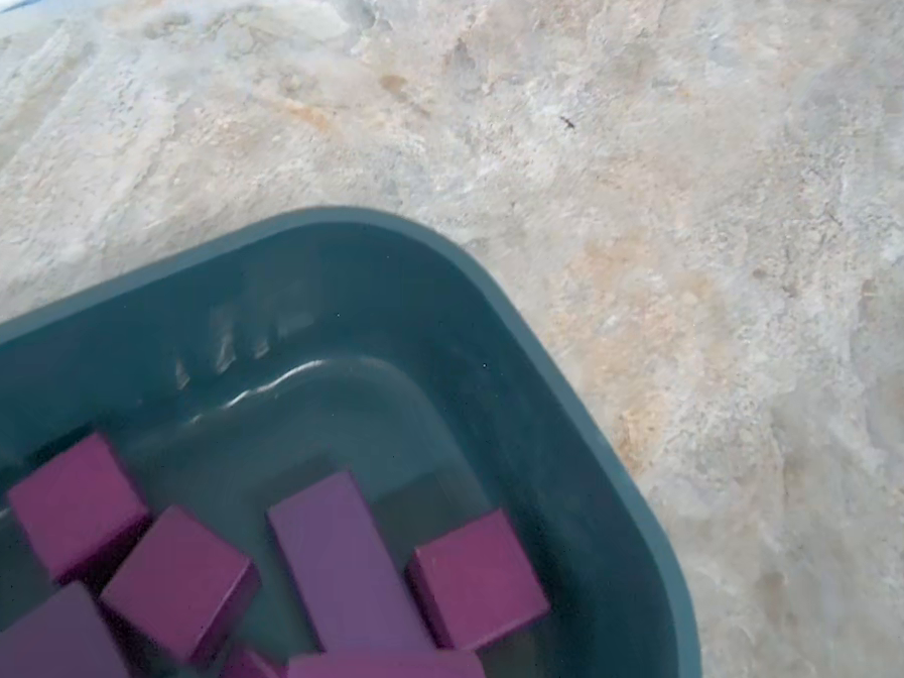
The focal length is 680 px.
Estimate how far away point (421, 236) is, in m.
0.190
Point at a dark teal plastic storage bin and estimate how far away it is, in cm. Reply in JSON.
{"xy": [317, 345], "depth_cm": 23.1}
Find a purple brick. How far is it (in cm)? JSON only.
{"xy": [352, 589], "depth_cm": 19.4}
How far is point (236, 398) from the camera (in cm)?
22.9
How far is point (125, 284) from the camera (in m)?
0.178
